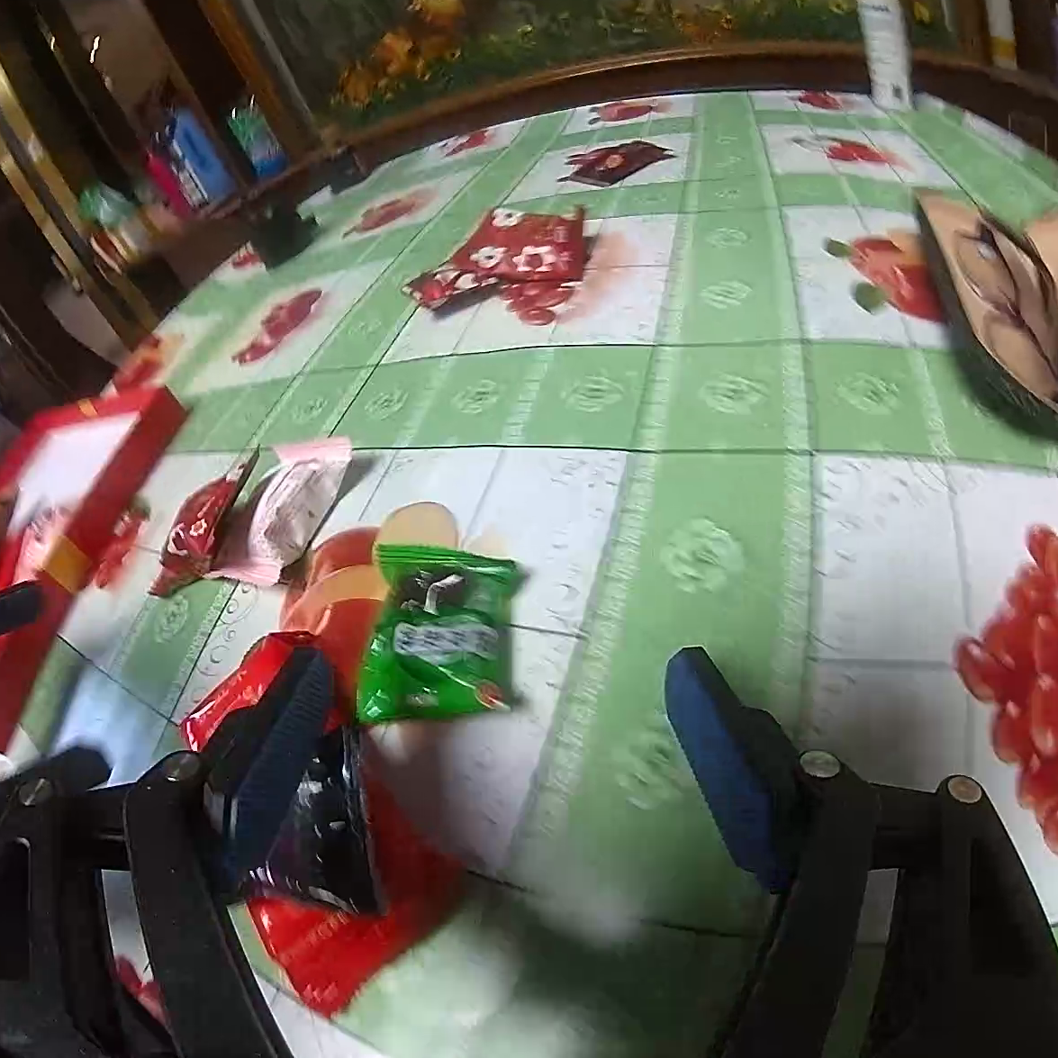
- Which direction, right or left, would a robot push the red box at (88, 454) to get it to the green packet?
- Right
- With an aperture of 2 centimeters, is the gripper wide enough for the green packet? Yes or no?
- No
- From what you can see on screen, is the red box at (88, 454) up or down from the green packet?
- Up
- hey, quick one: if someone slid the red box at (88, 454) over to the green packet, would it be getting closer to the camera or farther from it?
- Closer
